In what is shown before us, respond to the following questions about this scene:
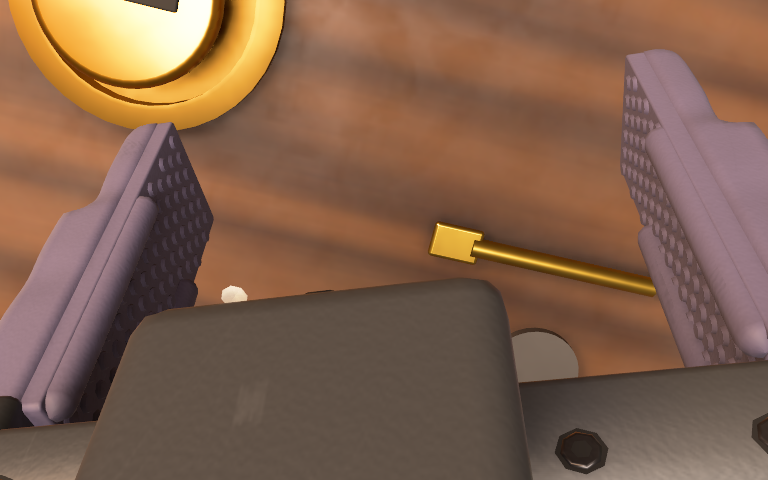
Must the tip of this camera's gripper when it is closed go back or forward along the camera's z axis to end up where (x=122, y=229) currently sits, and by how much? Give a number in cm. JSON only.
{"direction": "back", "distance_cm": 3.0}

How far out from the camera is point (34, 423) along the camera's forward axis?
0.328 feet

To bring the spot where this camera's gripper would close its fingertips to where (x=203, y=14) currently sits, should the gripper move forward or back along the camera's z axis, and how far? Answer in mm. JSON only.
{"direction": "forward", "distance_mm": 126}

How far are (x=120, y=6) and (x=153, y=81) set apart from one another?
0.101 ft

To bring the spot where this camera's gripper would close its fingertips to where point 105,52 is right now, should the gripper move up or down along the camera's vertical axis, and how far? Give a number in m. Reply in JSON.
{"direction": "up", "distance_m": 0.054}

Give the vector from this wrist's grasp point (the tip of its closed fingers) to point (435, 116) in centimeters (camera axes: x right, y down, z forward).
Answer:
(2.1, -3.7, 17.7)

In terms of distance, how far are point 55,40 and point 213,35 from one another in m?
0.063

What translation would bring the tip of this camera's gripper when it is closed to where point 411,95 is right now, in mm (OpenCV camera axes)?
(9, -46, 174)

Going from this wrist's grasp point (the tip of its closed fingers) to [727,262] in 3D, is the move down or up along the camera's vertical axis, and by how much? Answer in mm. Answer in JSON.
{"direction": "down", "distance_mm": 24}

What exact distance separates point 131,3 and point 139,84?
0.032 meters

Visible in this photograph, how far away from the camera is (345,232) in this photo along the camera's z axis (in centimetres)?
35.1

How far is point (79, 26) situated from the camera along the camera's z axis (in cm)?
28.3

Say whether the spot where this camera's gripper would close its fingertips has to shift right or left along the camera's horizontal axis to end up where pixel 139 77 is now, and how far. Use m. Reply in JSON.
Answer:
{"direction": "left", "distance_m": 0.103}

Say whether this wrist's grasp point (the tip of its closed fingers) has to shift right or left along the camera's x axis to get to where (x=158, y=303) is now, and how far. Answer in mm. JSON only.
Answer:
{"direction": "left", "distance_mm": 47}

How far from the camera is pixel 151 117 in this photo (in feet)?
1.060

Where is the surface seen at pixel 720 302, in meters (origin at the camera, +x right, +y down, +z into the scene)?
(0.044, 0.008, 0.093)

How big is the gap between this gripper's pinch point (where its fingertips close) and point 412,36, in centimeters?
18.1

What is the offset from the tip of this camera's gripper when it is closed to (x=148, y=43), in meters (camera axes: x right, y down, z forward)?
(-0.098, -0.058, 0.129)

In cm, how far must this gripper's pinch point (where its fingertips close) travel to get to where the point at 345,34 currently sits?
18.2

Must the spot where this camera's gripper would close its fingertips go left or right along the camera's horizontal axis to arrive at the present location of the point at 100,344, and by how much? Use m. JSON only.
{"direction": "left", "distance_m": 0.047}
